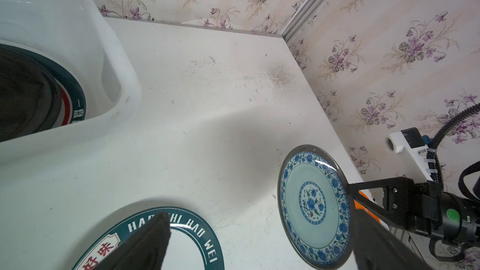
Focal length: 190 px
[request] fingertips to the blue-green patterned plate at (315,204) under 10 cm?
[reply] no
[request] fingertips to the lettered plate at (194,262) under 50 cm?
[reply] yes
